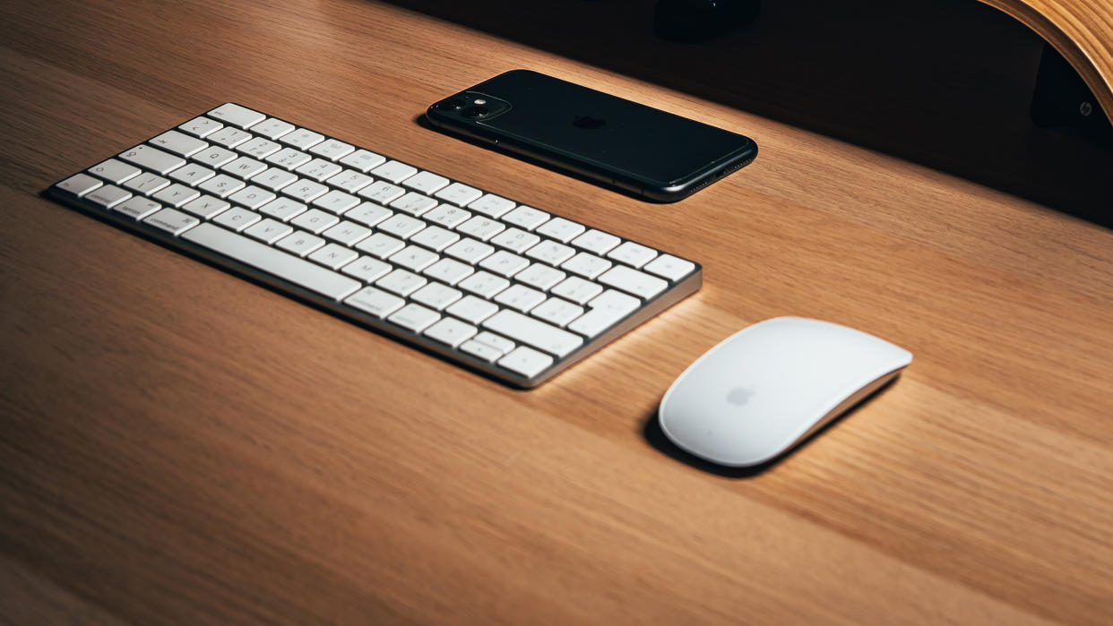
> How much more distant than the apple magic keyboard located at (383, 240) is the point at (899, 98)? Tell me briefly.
Roughly 13.0 cm farther from the camera.
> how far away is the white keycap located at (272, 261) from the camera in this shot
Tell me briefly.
Roughly 65.6 cm from the viewpoint.
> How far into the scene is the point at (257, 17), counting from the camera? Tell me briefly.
Maybe 88.9 cm.
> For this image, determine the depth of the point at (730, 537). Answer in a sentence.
The camera is 54.3 cm from the point at (730, 537).
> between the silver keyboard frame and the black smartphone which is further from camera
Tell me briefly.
Farther: the black smartphone
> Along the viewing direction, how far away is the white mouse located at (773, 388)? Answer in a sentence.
It's roughly 57.2 cm from the lens.
